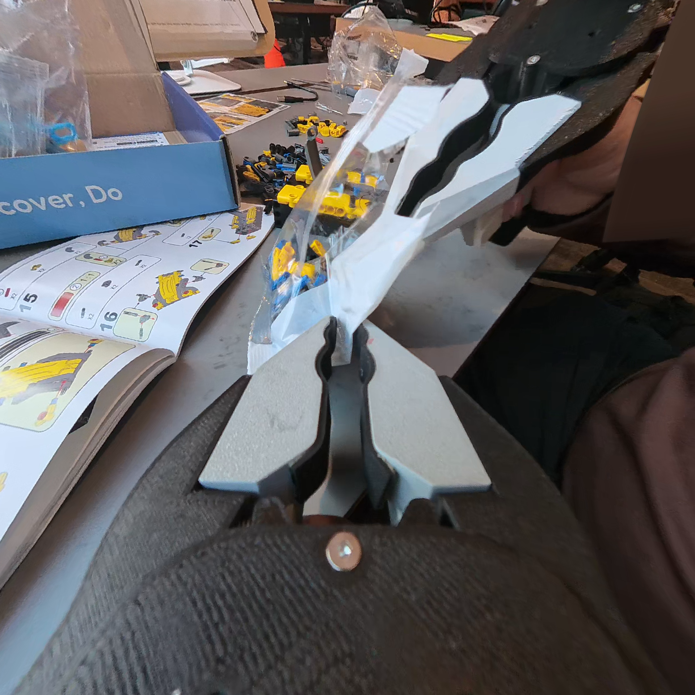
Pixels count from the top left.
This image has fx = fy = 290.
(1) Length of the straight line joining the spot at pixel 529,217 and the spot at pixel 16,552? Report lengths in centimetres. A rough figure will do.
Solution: Around 34 cm.
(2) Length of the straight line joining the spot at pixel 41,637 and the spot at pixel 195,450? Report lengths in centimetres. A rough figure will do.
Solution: Around 10 cm.
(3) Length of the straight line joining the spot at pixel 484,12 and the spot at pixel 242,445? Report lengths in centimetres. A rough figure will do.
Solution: Around 360 cm.
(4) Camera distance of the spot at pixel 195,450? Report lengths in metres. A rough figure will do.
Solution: Around 0.07 m.
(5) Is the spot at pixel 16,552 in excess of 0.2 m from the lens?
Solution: No.
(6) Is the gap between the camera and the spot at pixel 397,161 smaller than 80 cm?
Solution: Yes.
